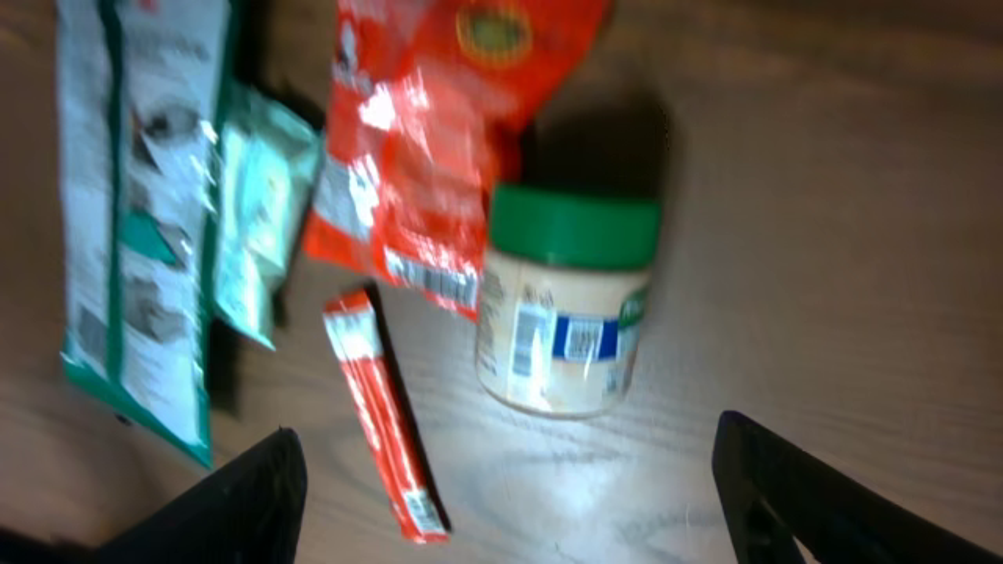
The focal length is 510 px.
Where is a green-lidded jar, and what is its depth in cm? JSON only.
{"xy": [564, 306], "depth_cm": 17.7}
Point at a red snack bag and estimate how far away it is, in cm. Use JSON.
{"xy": [425, 157], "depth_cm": 20.6}
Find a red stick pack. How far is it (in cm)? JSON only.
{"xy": [384, 414], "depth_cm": 27.8}
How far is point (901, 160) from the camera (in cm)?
19.4
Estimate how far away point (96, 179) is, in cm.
28.1
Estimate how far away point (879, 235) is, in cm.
20.3
